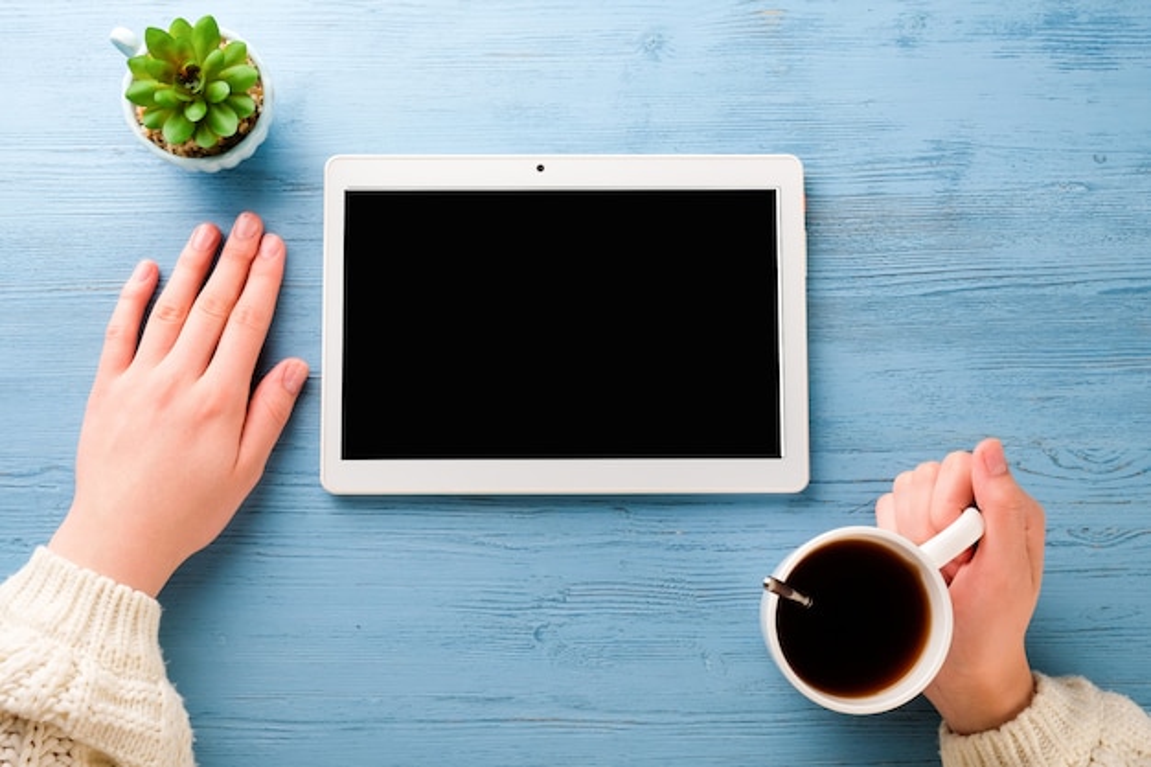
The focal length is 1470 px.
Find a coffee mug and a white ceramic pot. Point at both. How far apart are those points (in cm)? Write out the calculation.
Coffee mug: at (865, 615), depth ~ 67.6 cm
White ceramic pot: at (199, 162), depth ~ 71.7 cm
Offset in the image plane ~ 38.2 cm
Depth offset = 71.7 - 67.6 = 4.1 cm
Distance = sqrt(offset in the image plane**2 + depth offset**2) = sqrt(38.2**2 + 4.1**2) = 38.4 cm
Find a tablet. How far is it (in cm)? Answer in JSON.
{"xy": [563, 324], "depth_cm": 72.4}
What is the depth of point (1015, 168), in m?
0.76
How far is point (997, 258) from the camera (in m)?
0.75
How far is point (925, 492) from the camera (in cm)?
71.9
